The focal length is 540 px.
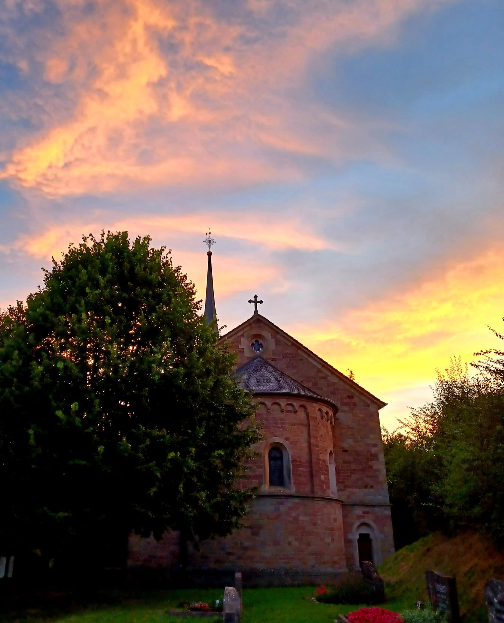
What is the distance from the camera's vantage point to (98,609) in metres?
16.0

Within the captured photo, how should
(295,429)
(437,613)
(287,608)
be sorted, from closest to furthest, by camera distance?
(437,613), (287,608), (295,429)

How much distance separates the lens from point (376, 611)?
44.3ft

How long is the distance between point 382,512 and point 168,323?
54.2 feet

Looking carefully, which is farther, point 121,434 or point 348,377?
point 348,377

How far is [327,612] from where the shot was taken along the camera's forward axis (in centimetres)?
1546

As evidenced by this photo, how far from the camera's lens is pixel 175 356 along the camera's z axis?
1892 centimetres

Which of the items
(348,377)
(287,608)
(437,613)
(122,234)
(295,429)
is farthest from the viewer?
(348,377)

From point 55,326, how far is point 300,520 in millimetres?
13242

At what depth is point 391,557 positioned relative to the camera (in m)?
23.7

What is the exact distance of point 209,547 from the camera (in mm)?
23016

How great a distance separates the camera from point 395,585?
18.7 meters

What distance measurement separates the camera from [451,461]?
1941 cm

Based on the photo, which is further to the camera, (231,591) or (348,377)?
(348,377)

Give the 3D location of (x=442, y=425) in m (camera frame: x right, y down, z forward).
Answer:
(8.72, 5.22, 24.84)

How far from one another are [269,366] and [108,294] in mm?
12059

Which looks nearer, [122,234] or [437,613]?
[437,613]

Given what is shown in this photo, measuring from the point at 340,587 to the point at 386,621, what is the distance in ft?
18.5

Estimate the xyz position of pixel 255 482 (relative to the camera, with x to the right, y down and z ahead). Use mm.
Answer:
(139, 7457, 23719)

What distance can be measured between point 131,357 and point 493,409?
1090 centimetres

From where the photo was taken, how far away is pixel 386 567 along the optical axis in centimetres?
2250

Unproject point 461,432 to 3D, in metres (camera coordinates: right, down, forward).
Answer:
(6.42, 3.69, 16.59)

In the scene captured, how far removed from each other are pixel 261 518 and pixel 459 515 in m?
8.76
